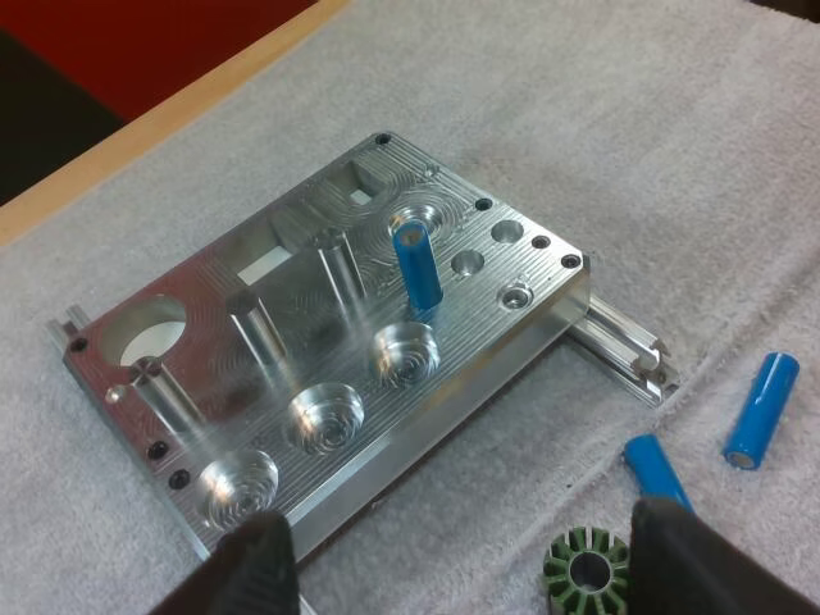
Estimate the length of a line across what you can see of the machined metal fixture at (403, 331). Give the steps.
Physical size ~ 24.5 cm
Edge pixels: (150, 476), (563, 241)
Size in pixels = sqrt((563 - 150)**2 + (476 - 241)**2) = 475 px
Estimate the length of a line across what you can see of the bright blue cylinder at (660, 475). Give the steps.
Physical size ~ 1.8 cm
Edge pixels: (640, 486), (673, 469)
Size in pixels = sqrt((673 - 640)**2 + (486 - 469)**2) = 37 px
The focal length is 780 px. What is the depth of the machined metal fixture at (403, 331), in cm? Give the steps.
Depth = focal length * physical size / size in pixels = 780 * 24.5 / 475 = 40.2 cm
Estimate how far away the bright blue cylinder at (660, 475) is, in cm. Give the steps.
Depth = focal length * physical size / size in pixels = 780 * 1.8 / 37 = 37.9 cm
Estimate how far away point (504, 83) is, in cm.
61.7
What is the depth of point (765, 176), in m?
0.510
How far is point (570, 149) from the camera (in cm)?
55.8
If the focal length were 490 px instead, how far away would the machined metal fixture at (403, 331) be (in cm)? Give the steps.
Depth = focal length * physical size / size in pixels = 490 * 24.5 / 475 = 25.3 cm
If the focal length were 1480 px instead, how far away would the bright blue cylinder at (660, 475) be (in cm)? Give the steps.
Depth = focal length * physical size / size in pixels = 1480 * 1.8 / 37 = 72.0 cm
